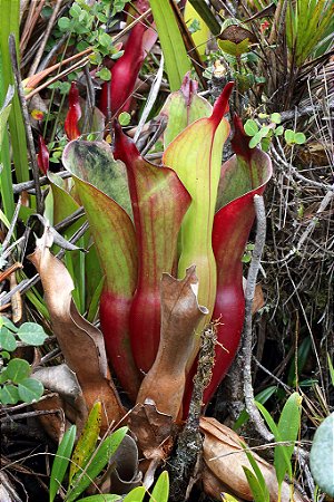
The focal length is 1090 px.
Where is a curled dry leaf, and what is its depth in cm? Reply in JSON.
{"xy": [76, 334], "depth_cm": 75.5}
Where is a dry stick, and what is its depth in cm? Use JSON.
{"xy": [247, 318], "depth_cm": 81.9}
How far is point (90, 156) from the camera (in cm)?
79.7
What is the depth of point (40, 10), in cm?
101.3
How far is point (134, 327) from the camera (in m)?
0.789
